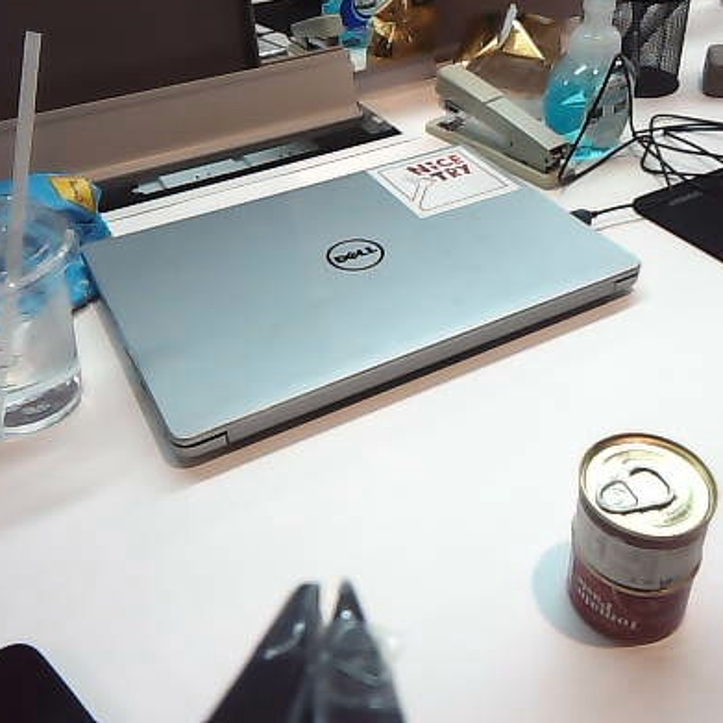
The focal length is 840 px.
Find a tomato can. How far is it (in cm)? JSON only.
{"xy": [648, 492], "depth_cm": 33.7}
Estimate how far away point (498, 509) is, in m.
0.418
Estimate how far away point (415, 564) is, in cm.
39.2
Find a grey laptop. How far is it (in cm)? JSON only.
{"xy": [263, 311], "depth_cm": 52.3}
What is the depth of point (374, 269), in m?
0.558
